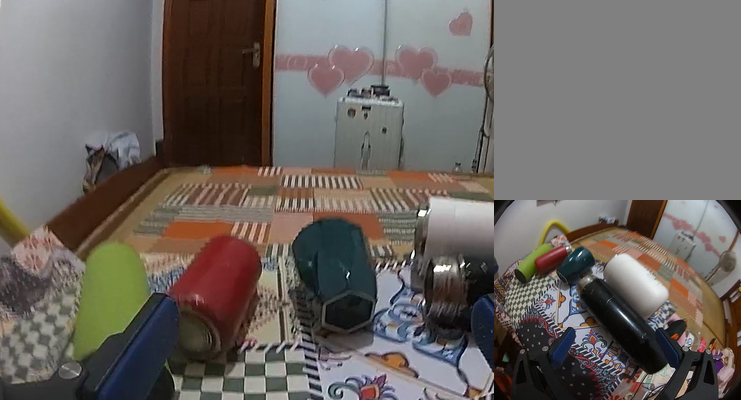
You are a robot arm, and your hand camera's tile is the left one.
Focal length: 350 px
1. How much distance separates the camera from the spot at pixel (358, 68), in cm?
198.8 cm.
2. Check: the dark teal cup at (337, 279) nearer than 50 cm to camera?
Yes.
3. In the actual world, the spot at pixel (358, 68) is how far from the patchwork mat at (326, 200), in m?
1.306 m.
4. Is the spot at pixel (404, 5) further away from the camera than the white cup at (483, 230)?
Yes.
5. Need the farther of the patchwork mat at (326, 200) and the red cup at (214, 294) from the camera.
The patchwork mat.
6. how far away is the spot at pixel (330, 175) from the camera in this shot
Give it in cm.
132.0 cm.
